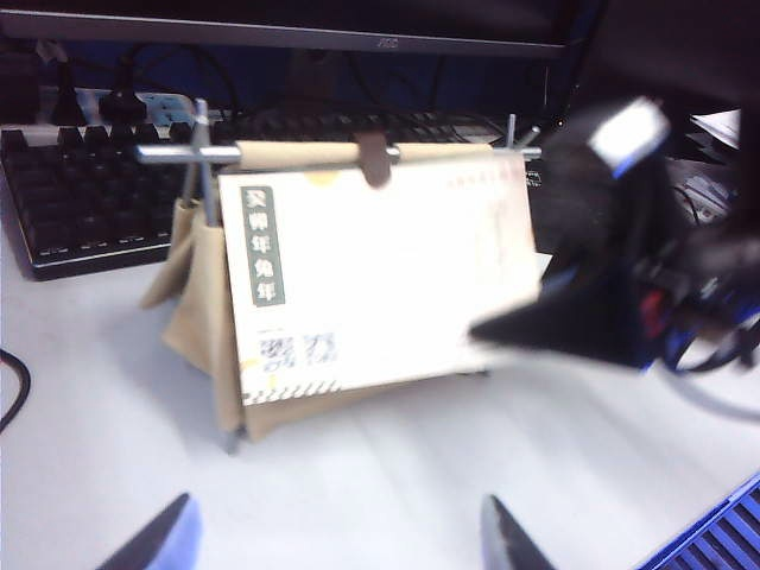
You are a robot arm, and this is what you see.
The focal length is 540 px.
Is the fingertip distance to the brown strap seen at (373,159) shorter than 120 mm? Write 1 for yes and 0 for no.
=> 0
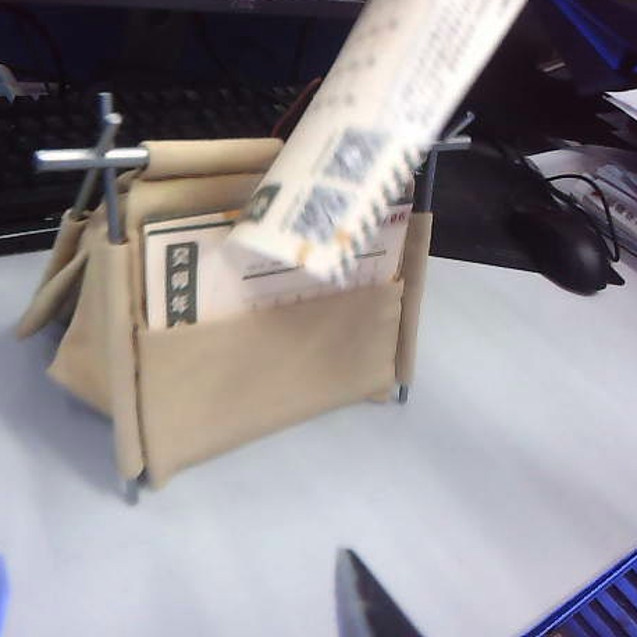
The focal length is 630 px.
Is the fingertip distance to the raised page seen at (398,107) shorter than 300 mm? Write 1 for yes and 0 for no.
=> 1
